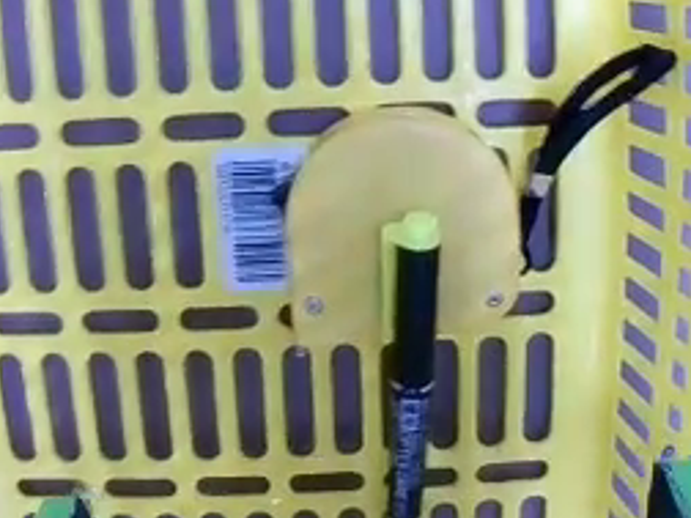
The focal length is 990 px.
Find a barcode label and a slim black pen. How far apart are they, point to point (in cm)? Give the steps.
Barcode label: at (259, 217), depth ≈ 26.3 cm
Slim black pen: at (407, 412), depth ≈ 24.7 cm
Offset across the image ≈ 6.2 cm
Depth offset = 26.3 - 24.7 = 1.6 cm
Distance = √(offset across the image² + depth offset²) = √(6.2² + 1.6²) = 6.4 cm
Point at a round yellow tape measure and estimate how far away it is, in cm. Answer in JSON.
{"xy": [393, 223], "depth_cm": 23.3}
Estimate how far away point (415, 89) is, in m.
0.256
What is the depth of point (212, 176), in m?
0.261
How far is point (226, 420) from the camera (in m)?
0.279
